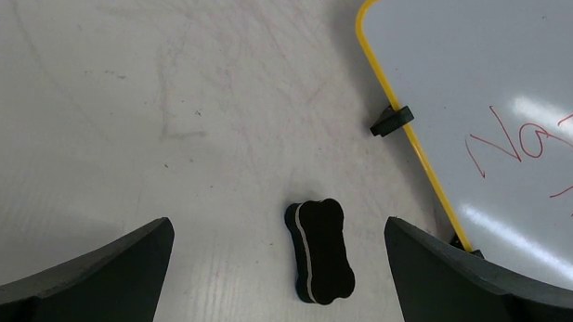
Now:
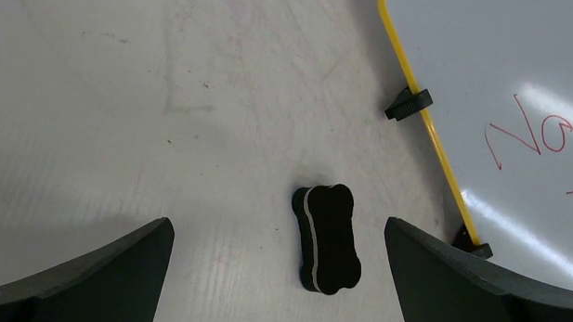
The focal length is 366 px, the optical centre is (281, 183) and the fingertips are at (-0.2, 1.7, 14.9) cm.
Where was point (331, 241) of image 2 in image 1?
[324, 253]
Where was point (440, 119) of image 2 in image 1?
[423, 133]
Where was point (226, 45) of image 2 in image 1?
[216, 76]
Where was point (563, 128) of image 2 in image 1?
[539, 135]
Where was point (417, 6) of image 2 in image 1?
[392, 30]
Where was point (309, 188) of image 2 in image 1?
[300, 204]
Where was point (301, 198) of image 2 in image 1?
[292, 213]
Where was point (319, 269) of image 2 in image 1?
[314, 280]
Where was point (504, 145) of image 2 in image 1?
[486, 154]
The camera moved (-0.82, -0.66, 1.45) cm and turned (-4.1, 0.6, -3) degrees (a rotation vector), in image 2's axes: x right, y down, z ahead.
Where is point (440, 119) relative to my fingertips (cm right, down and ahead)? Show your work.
Same point in image 1: (423, 133)
Lens distortion: small
Without the rotation = (423, 133) rotated by (4.1, -0.6, 3) degrees = (423, 114)
Disparity in x = 423 - 440 = -17 px
Pixels from centre = 423 - 281 = 142 px
Depth = (focal length * move right - pixels from centre * move ahead) / disparity = (366 * (-0.82) - 142 * 1.45) / (-17) = (-300.12 - 205.9) / (-17) = -506.02 / (-17) = 29.8 cm
Right of the camera: about 13.1 cm
Down from the camera: about -5.2 cm
Offset = (right, down, depth) - fingertips = (13.1, -5.2, 29.8) - (-0.2, 1.7, 14.9) = (13.3, -6.9, 14.9) cm
Between the fingers? no
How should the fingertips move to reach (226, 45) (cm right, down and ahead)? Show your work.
Same point in image 1: (216, 76)
Lens distortion: small, but the point shifts too little to triangulate reliably
Depth by eye: about 23.0 cm
Right of the camera = (x - centre x) * depth / focal length = (226 - 281) * 23.0 / 366 = -3.5 cm
Down from the camera = (y - centre y) * depth / focal length = (45 - 183) * 23.0 / 366 = -8.7 cm
Offset = (right, down, depth) - fingertips = (-3.5, -8.7, 23.0) - (-0.2, 1.7, 14.9) = (-3.3, -10.4, 8.1) cm
Between the fingers? no
